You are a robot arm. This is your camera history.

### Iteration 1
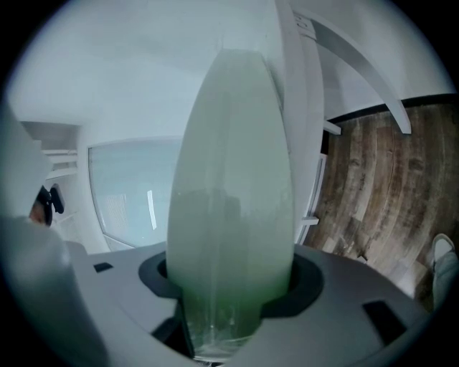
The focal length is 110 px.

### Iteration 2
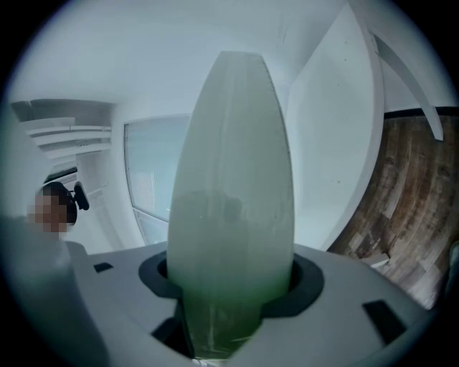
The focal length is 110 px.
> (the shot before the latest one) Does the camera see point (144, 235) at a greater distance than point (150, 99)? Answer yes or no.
Yes.
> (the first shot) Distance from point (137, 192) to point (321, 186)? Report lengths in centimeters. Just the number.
163.8
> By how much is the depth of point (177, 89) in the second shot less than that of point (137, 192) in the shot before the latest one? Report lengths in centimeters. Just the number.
11.1
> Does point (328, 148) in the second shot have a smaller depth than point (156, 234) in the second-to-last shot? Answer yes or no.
Yes.
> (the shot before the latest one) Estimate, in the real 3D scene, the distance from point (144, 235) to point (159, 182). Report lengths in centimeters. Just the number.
61.2
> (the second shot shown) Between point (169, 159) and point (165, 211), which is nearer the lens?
point (169, 159)
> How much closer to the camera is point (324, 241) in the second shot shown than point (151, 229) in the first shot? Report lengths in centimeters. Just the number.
65.9
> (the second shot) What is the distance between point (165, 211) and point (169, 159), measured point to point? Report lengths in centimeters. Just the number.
60.3
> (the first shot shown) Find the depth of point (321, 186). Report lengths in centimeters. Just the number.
83.6
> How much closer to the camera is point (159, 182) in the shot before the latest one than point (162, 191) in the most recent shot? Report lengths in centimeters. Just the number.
25.6
